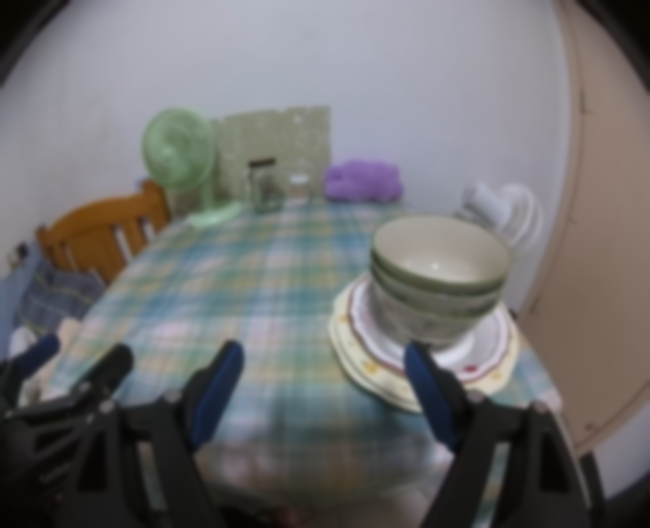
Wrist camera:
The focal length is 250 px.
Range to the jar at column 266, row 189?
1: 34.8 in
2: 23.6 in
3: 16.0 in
2: 23.6 in

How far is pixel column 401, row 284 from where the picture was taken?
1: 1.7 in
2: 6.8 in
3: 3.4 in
2: 6.8 in

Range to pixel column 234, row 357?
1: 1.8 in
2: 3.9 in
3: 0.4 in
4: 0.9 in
2: 3.9 in

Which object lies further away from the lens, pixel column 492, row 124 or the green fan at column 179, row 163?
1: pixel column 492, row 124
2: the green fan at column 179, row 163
1: pixel column 492, row 124

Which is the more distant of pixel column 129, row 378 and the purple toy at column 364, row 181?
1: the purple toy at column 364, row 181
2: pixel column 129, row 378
1: the purple toy at column 364, row 181

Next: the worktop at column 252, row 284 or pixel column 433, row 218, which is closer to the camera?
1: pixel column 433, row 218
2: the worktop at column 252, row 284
1: pixel column 433, row 218

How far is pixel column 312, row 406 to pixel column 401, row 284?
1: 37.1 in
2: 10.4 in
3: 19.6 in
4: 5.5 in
4: 5.5 in

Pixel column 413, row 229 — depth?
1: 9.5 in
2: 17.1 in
1: 9.5 in

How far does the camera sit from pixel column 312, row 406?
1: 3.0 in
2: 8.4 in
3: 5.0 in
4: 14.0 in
2: 8.4 in

